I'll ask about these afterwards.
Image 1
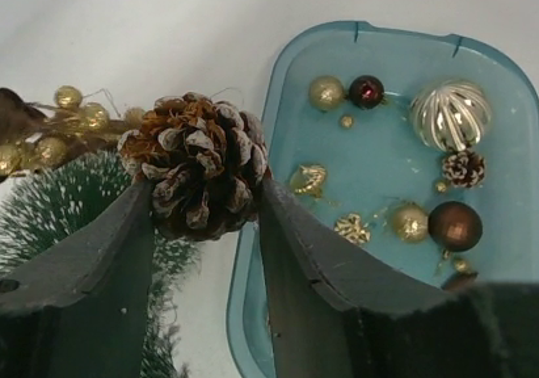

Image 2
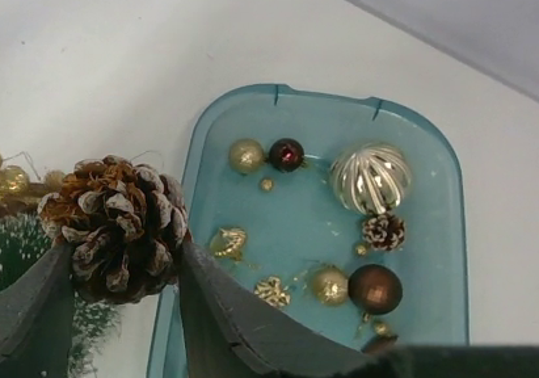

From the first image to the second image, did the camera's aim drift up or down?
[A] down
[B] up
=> B
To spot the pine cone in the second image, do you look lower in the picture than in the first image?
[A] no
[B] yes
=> B
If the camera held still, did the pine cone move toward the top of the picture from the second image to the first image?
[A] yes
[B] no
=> A
